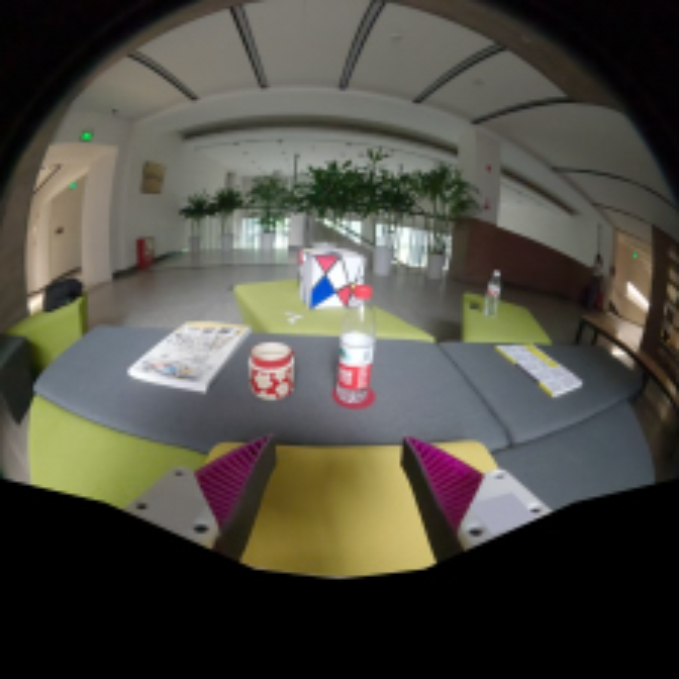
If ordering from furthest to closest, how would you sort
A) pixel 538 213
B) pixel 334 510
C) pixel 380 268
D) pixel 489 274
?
pixel 538 213 → pixel 489 274 → pixel 380 268 → pixel 334 510

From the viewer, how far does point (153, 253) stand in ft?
13.124

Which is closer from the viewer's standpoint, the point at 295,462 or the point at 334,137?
the point at 295,462

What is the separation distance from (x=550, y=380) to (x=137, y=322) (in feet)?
8.575

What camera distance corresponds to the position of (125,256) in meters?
3.397

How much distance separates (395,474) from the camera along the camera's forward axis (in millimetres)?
327

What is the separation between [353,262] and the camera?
971mm

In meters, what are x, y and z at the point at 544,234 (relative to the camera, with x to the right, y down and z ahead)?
(7.492, -3.806, 6.905)

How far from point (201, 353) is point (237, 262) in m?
4.326

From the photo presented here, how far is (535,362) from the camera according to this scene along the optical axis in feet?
2.364

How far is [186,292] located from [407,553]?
3.067 metres

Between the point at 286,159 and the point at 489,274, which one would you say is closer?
the point at 489,274

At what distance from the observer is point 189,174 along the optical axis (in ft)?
16.190

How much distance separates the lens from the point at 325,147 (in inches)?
223.16

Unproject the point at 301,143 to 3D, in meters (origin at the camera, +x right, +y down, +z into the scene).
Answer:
(-0.994, -5.050, 5.446)

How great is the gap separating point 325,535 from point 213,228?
812.9 cm

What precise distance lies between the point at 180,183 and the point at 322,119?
3.635 metres

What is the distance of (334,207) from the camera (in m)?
3.403

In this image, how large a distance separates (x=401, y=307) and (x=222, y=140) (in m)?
6.078

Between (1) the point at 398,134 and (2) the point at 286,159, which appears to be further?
(2) the point at 286,159

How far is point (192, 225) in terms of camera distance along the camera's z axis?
569.5cm

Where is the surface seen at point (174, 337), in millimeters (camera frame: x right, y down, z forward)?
(-486, -2, 670)

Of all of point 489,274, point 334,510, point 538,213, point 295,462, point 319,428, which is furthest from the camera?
point 538,213
